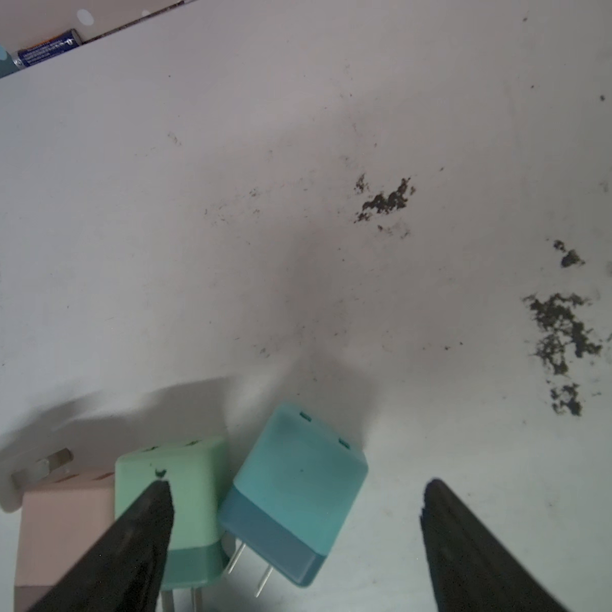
Query: Before grasping, the arm should get the plug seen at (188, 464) into the image centre. Should the camera yaw right or left?
Result: Left
Query: If a robot asked for the item further right, in the camera's view, chose wrongly, which did it take, the teal charger or the plug?
Result: The plug
